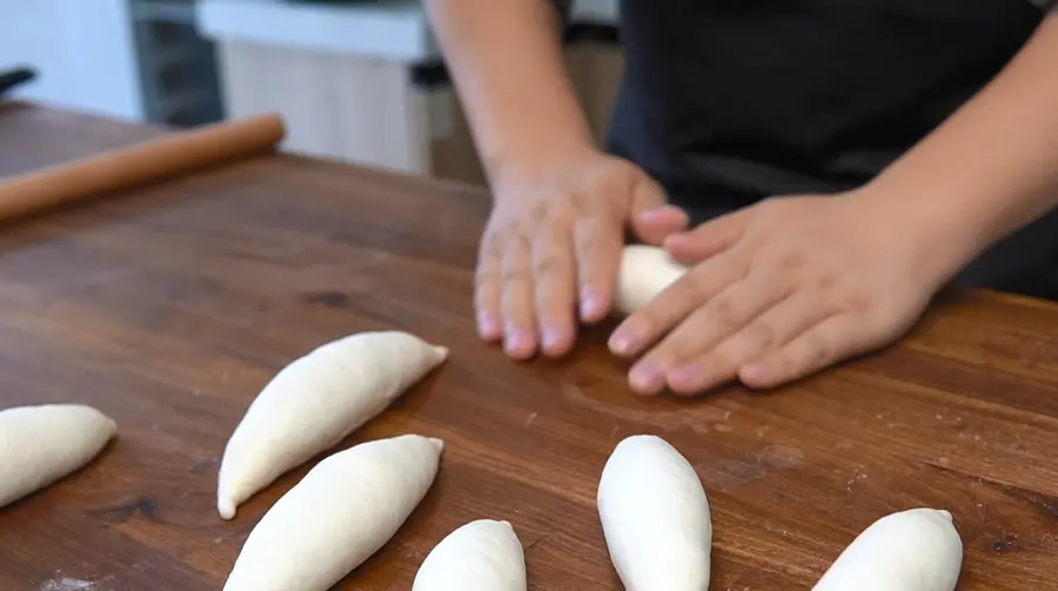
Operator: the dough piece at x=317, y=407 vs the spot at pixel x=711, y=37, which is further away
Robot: spot at pixel x=711, y=37
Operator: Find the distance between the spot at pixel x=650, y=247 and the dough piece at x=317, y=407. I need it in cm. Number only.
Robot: 23.4
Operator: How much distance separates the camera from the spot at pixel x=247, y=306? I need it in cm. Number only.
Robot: 87.1
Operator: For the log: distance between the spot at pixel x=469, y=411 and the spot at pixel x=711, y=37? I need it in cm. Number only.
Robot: 33.6
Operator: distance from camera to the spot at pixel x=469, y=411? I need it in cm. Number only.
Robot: 76.5
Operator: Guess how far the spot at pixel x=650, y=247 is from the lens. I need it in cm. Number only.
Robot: 87.8
